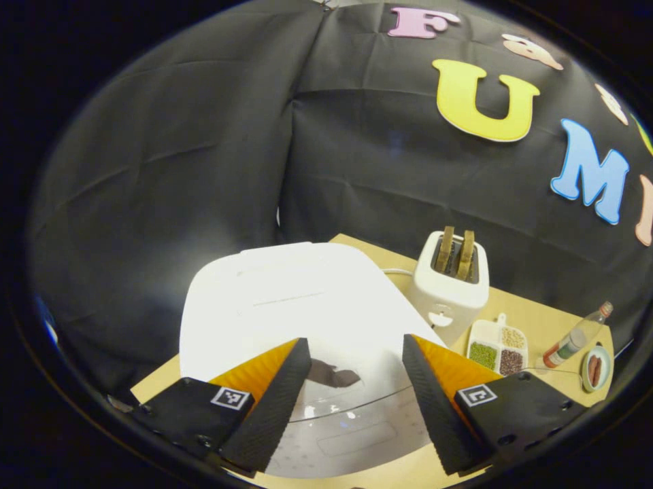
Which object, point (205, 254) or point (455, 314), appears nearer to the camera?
point (455, 314)

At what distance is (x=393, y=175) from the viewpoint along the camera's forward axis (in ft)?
2.141

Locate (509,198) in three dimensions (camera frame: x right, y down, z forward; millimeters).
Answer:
(548, -164, 469)

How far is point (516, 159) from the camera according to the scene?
1.328ft

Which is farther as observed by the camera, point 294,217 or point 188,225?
point 294,217

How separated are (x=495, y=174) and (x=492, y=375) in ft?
2.163

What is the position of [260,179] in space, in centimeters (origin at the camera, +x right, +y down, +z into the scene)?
(-25.7, -27.7, 76.5)

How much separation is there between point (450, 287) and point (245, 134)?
778mm

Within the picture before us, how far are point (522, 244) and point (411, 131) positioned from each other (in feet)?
1.824

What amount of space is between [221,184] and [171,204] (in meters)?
0.196

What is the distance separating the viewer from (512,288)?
562 millimetres

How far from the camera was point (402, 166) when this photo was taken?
2.043 ft

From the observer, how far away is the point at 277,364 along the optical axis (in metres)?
0.109

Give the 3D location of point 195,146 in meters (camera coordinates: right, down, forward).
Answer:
(-0.427, -0.349, 0.529)

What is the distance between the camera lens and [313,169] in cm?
80.3

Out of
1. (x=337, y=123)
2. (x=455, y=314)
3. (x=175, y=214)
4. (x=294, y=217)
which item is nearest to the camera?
(x=455, y=314)

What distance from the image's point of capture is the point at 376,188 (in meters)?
0.705

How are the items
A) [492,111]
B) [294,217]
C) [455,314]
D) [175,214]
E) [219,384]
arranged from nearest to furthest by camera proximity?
[219,384] < [455,314] < [492,111] < [175,214] < [294,217]

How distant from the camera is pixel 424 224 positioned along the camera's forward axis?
670 mm

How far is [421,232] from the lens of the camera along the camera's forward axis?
69.0 centimetres

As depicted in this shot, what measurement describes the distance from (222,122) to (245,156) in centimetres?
17.2

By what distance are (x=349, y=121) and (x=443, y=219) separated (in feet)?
1.638

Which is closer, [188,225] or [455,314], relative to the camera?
[455,314]
